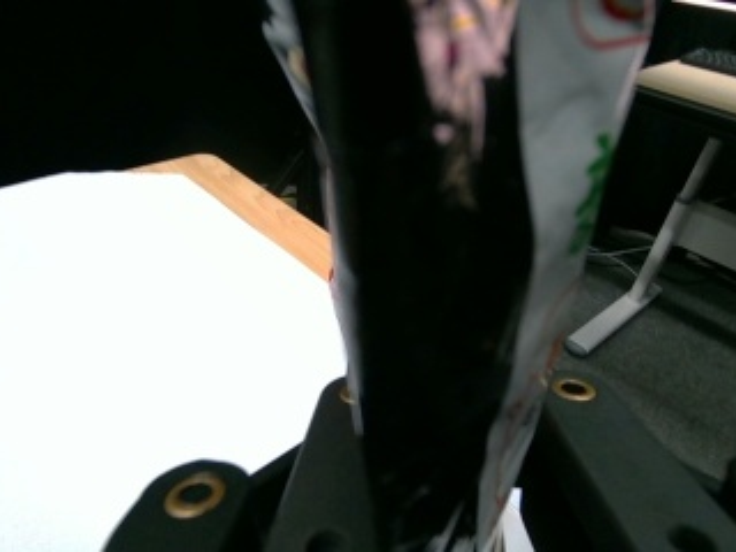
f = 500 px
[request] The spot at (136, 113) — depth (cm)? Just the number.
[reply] 116.9
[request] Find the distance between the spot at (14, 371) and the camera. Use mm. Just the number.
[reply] 366
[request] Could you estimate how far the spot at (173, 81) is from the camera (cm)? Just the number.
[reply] 121.3
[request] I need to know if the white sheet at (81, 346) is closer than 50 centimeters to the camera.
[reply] Yes.
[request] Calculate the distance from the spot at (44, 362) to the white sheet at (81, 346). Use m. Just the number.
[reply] 0.025
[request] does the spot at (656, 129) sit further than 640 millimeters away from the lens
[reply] Yes.
